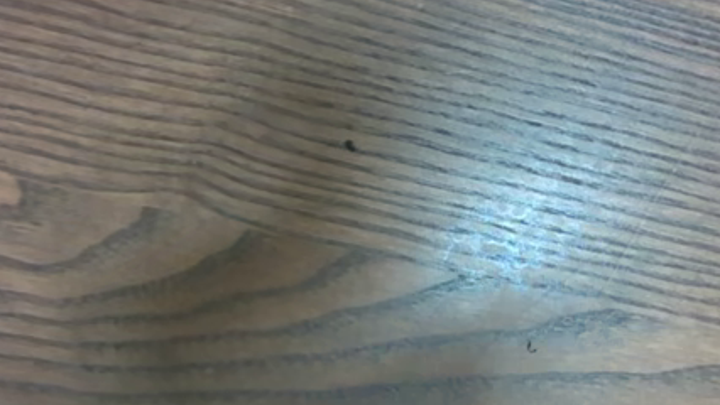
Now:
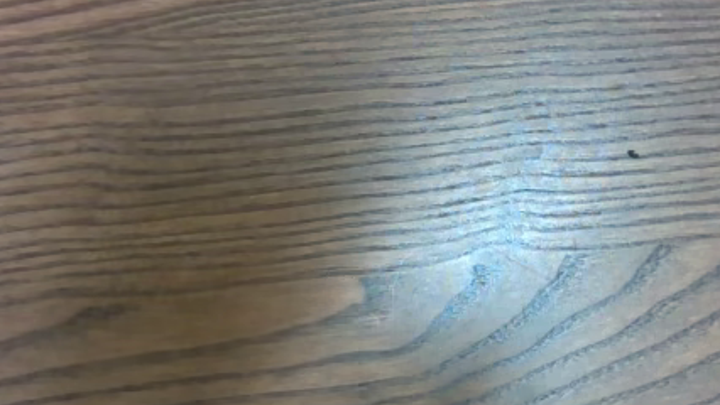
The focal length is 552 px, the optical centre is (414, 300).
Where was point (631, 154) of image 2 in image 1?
[348, 145]
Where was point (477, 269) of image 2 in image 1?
[148, 211]
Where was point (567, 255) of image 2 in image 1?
[248, 229]
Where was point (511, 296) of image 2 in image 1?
[177, 251]
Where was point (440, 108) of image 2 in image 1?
[153, 28]
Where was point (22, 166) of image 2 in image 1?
out of view
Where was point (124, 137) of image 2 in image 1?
out of view
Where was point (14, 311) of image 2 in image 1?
out of view
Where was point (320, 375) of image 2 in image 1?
out of view
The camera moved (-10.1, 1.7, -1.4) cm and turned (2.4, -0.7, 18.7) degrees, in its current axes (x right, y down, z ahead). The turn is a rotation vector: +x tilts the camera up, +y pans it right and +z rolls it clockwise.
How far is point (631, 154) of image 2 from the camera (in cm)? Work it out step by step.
In image 1: (348, 145)
Lens distortion: small
Corrected for the turn = (348, 145) rotated by (-2.4, 0.7, -18.7) degrees = (313, 197)
Parallax in x = 313 - 631 = -318 px
Pixels from centre = 313 - 414 = -101 px
Depth = (focal length × move right - pixels from centre × move ahead) / parallax = (552 × (-10.1) - (-101) × (-1.4)) / (-318) = (-5575.2 - 141.4) / (-318) = -5716.6 / (-318) = 18.0 cm
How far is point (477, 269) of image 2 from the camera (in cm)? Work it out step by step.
In image 1: (148, 211)
Lens distortion: small
Corrected for the turn = (148, 211) rotated by (-2.4, 0.7, -18.7) degrees = (146, 323)
Parallax in x = 146 - 477 = -331 px
Pixels from centre = 146 - 414 = -268 px
Depth = (focal length × move right - pixels from centre × move ahead) / parallax = (552 × (-10.1) - (-268) × (-1.4)) / (-331) = (-5575.2 - 375.2) / (-331) = -5950.4 / (-331) = 18.0 cm
